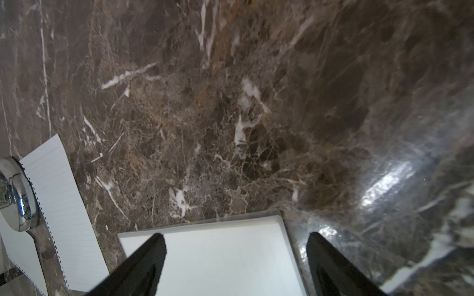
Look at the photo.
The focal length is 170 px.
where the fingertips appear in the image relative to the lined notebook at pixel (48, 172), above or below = Below.
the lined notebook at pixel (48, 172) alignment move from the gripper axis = 12 inches left, 3 inches down.
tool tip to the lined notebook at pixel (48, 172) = 14 inches.
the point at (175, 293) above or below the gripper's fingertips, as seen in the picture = Below.
